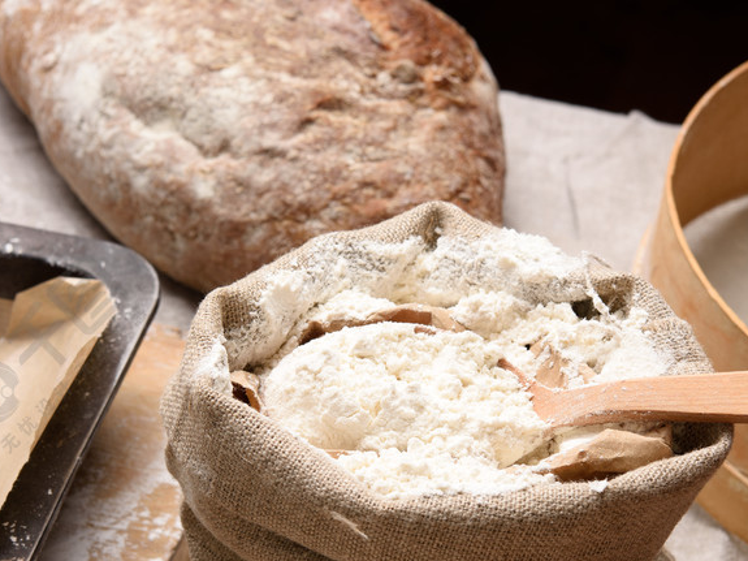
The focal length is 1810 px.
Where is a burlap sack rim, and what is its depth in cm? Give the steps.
Location: (444, 501)
Opposite edges: (184, 357), (731, 441)
Size in the image = sqrt((731 - 184)^2 + (441 - 357)^2) = 553 px
True size: about 16.3 cm
Distance from the camera = focal length * true size / size in the image = 1810 * 16.3 / 553 = 53.4 cm
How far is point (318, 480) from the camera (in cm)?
52.2
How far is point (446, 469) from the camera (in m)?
0.538
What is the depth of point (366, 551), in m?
0.528
